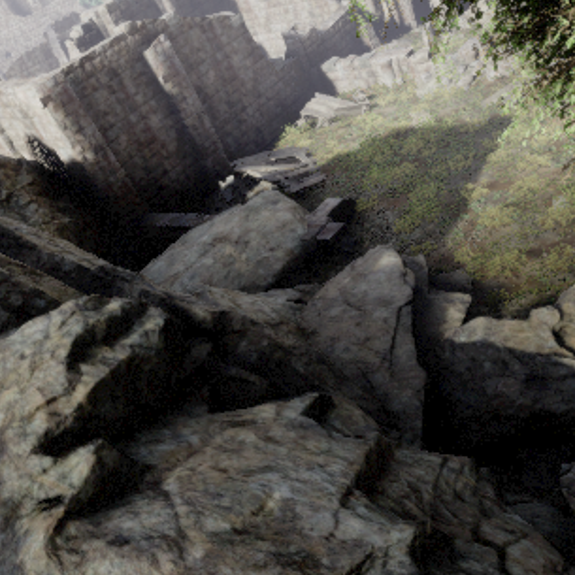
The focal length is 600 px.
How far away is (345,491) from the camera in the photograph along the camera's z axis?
18.0 feet

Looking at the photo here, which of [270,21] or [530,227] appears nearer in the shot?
[530,227]

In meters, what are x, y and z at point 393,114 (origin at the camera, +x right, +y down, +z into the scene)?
(5.02, -7.98, 27.64)

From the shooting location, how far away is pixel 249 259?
1976 centimetres

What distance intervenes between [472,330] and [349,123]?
787 inches

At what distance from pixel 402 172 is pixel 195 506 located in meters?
18.6

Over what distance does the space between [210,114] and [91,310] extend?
21389 millimetres

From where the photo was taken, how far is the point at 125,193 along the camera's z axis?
2606 cm

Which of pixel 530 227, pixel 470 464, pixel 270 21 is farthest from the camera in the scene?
pixel 270 21

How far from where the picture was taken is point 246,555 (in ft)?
15.7

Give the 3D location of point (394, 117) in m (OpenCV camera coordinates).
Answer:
(4.99, -7.63, 27.00)

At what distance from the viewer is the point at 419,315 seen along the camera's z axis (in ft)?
44.4

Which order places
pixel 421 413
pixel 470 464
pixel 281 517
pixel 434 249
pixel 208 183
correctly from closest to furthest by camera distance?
pixel 281 517
pixel 470 464
pixel 421 413
pixel 434 249
pixel 208 183

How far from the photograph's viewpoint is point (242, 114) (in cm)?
3054

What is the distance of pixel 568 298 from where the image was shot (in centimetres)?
1032

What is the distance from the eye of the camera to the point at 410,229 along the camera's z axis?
18843 millimetres

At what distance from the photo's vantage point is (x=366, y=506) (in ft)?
17.3

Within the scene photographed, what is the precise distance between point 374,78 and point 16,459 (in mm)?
28973

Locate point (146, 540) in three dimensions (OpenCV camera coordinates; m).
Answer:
(-1.18, 2.19, 5.38)

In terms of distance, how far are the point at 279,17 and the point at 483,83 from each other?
17688 mm

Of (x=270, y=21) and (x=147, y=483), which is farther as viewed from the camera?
(x=270, y=21)

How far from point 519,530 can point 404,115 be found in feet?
78.6

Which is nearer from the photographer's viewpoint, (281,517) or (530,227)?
(281,517)
